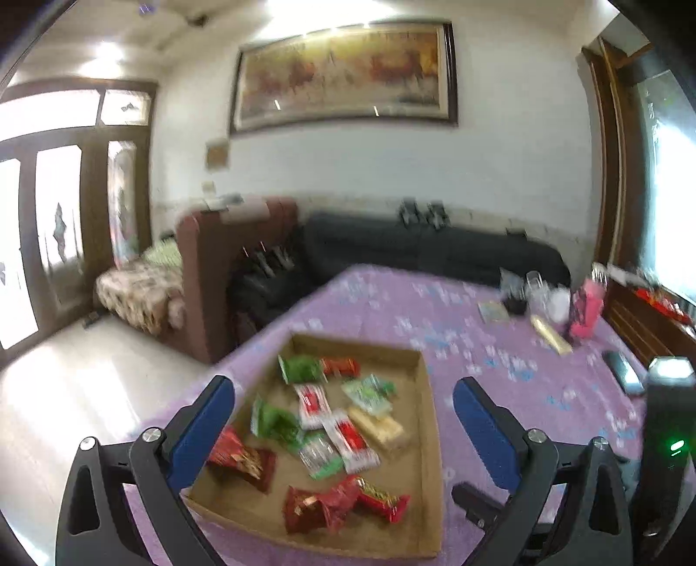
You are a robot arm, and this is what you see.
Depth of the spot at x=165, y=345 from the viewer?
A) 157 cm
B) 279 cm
A)
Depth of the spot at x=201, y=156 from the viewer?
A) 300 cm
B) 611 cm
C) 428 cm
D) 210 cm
D)
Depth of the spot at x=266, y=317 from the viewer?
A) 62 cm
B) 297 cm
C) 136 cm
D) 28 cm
C)
